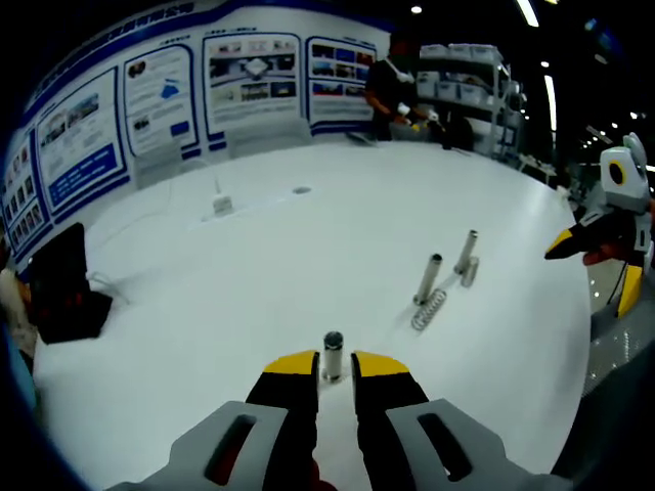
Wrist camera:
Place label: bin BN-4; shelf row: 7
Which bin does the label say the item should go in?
The label says it should go in bin BN-4.
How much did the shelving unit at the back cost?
Can't tell from the photo
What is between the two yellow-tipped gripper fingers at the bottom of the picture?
A small metal cylinder
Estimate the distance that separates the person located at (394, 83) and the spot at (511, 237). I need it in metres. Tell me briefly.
Estimated: 1.356 m.
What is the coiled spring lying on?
The white table
